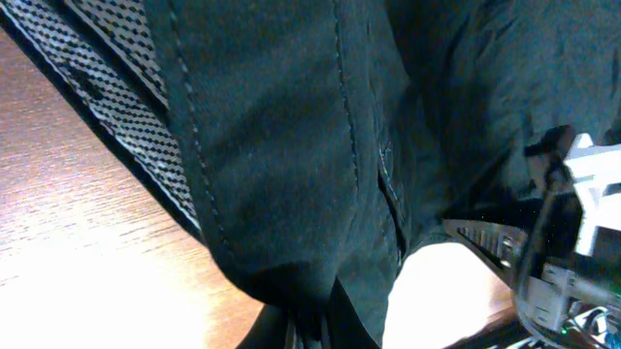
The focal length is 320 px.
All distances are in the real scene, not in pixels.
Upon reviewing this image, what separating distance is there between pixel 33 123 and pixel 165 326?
190 millimetres

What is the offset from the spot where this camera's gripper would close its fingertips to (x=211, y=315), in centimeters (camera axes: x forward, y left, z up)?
(18.9, 9.1, -9.3)

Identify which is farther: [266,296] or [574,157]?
[574,157]

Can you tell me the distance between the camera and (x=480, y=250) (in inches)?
11.05

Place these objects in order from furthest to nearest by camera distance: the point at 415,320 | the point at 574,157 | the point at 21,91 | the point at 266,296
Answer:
the point at 415,320
the point at 574,157
the point at 21,91
the point at 266,296

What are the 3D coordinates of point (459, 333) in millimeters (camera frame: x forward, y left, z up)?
(445, -210, -226)

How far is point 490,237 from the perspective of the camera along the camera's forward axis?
27.0 centimetres

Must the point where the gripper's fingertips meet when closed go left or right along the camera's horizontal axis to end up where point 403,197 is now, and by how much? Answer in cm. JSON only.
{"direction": "right", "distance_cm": 8.5}

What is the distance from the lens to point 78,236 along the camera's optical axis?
21.5 centimetres

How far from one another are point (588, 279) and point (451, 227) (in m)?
0.11

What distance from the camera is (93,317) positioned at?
24.7cm

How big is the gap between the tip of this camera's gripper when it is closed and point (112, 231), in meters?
0.19

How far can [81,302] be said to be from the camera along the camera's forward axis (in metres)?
0.24

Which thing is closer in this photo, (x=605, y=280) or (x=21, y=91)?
(x=21, y=91)

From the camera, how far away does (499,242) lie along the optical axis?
0.867 ft

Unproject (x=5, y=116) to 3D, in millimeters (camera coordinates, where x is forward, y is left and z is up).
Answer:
(173, 170, 33)

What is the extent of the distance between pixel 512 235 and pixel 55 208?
1.079 feet

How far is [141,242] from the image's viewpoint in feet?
0.76

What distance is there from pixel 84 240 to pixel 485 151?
350 mm

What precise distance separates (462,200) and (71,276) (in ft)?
1.13

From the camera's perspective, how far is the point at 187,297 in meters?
0.27

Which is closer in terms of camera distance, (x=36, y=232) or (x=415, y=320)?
(x=36, y=232)

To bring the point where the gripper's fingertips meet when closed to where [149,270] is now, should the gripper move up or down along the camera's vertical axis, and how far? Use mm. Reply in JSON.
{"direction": "down", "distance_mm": 41}

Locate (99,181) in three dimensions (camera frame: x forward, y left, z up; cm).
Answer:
(20.4, 13.9, -0.4)

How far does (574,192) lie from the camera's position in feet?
0.67

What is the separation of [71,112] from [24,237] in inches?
3.71

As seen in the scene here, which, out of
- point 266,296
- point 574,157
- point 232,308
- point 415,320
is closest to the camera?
point 266,296
